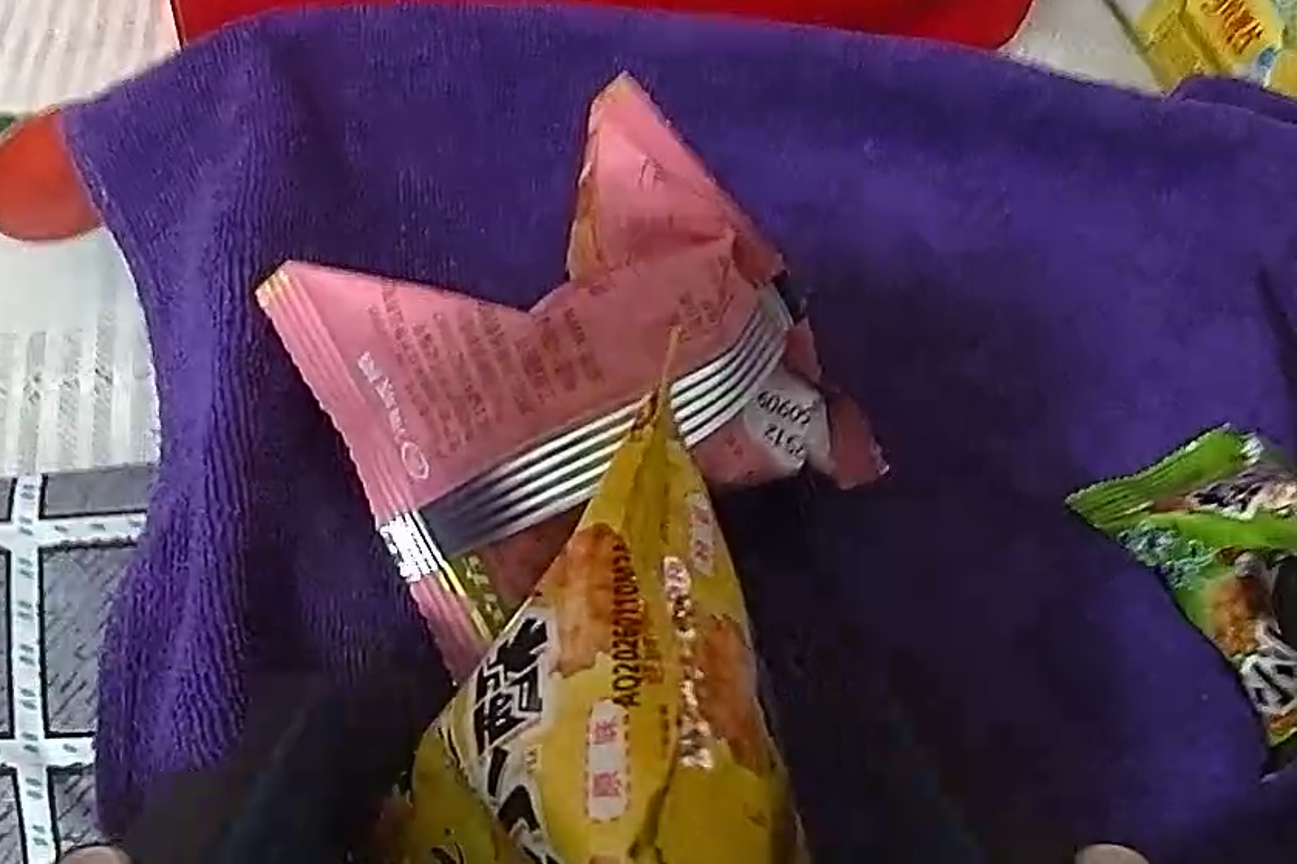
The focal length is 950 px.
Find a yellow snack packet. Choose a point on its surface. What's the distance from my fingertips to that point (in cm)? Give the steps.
Where the fingertips would meet: at (598, 685), depth ≈ 13.1 cm
Yellow snack packet: at (595, 802), depth ≈ 9.0 cm
Ahead = object depth − fingertip depth = 9.0 − 13.1 = -4.1 cm
Right of the fingertips ≈ 0.0 cm
Down from the fingertips ≈ 0.2 cm
Total distance = √(ahead² + right² + down²) = √((-4.1)² + 0.0² + 0.2²) = 4.1 cm
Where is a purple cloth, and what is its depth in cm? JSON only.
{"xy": [1050, 278], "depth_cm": 21.5}
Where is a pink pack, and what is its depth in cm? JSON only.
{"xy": [483, 418], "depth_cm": 12.8}
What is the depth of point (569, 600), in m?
0.099
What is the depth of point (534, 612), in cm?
10.3
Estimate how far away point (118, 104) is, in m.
0.162
